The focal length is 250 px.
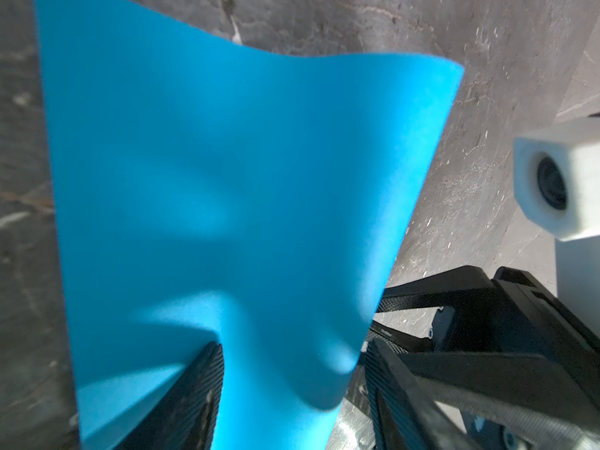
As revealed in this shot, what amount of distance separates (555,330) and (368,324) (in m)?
0.073

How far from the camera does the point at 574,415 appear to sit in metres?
0.076

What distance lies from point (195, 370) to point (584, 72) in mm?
760

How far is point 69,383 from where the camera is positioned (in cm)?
6.6

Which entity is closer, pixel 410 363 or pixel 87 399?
pixel 87 399

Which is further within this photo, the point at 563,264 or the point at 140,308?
the point at 563,264

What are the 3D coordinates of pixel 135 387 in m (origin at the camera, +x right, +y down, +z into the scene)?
(-0.049, 0.045, 0.076)

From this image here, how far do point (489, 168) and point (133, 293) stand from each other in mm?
338

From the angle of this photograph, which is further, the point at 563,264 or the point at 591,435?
the point at 563,264

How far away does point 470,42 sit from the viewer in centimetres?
15.0

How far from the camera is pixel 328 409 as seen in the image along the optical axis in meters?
0.109

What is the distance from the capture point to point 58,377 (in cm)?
6.4

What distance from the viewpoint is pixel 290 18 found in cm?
7.1

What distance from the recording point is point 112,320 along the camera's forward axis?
66 mm

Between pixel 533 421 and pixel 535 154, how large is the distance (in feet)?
0.260

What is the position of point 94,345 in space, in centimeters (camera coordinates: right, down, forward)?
(-5.4, 2.9, 6.6)

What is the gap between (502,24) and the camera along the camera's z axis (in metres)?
0.172

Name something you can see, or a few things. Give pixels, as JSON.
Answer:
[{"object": "paper", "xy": [239, 175]}]
